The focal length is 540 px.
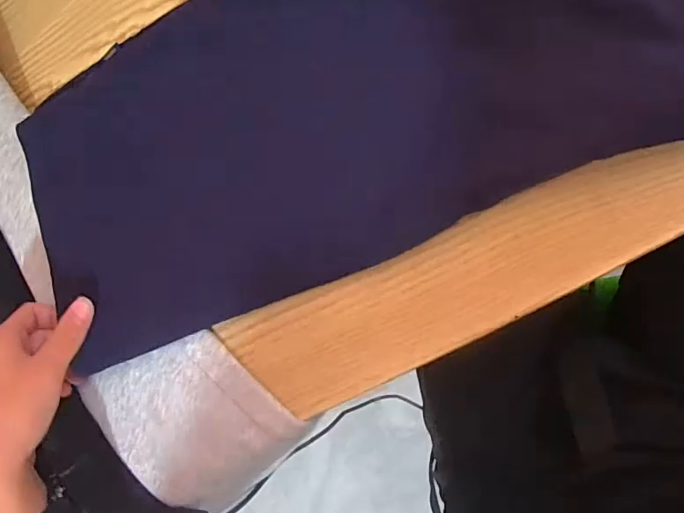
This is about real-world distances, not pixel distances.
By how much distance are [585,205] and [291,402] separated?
22.0 cm

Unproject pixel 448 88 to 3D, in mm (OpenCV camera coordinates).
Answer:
(52, -87, 269)

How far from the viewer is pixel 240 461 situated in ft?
1.193

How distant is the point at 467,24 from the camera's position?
25.6cm

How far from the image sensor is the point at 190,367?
35.9 cm

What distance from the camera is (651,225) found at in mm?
261

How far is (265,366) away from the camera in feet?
1.135

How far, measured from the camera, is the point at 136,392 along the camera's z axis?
0.373 metres

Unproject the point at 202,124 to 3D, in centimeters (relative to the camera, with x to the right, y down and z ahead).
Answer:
(-9.2, -7.9, 32.7)

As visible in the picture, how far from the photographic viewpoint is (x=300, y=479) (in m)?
1.266

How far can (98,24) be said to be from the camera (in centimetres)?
36.5

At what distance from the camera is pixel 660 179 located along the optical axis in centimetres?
25.5

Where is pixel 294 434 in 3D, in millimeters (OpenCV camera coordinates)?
(-37, 116, 349)
